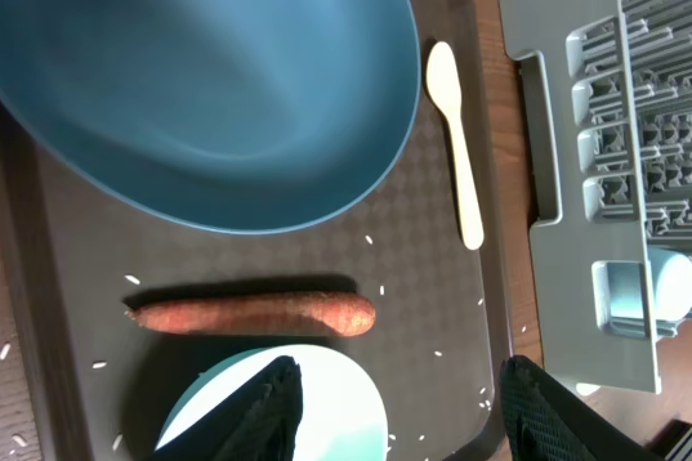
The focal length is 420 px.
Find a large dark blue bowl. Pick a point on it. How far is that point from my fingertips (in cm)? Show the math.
Where the fingertips would meet: at (394, 378), depth ≈ 9.5 cm
Large dark blue bowl: at (224, 104), depth ≈ 22.9 cm
Forward = object depth - fingertip depth = 22.9 - 9.5 = 13.4 cm
Right of the fingertips ≈ -9.5 cm
Down from the fingertips ≈ -10.3 cm
Total distance = sqrt(forward^2 + right^2 + down^2) = sqrt(13.4^2 + (-9.5)^2 + (-10.3)^2) = 19.4 cm
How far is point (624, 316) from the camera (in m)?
0.350
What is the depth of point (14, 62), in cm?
15.4
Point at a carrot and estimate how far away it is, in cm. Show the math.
Position in the image: (297, 313)
Opposite edges: (128, 314), (375, 314)
Size in pixels = 375 - 128 = 247 px
Real size ≈ 13.0 cm
Depth = focal length * real size / size in pixels = 420 * 13.0 / 247 = 22.1 cm
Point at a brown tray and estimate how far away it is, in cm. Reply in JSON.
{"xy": [79, 240], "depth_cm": 19.0}
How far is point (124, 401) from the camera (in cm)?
19.8
